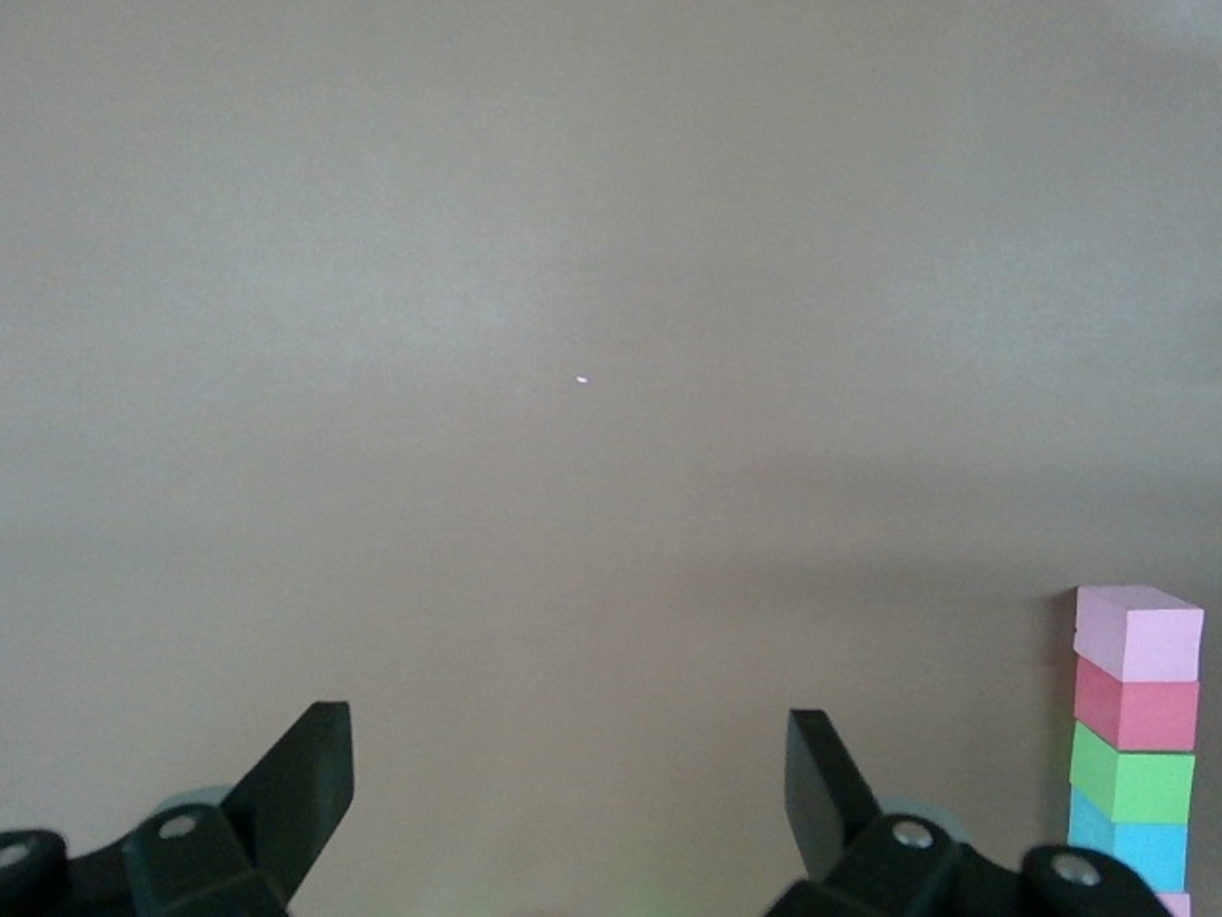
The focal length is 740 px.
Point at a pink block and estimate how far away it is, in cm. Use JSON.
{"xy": [1138, 631], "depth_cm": 57.5}
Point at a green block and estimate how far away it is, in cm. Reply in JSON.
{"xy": [1142, 788], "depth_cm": 59.5}
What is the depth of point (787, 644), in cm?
64.9
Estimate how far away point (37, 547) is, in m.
0.654
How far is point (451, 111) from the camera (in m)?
0.595
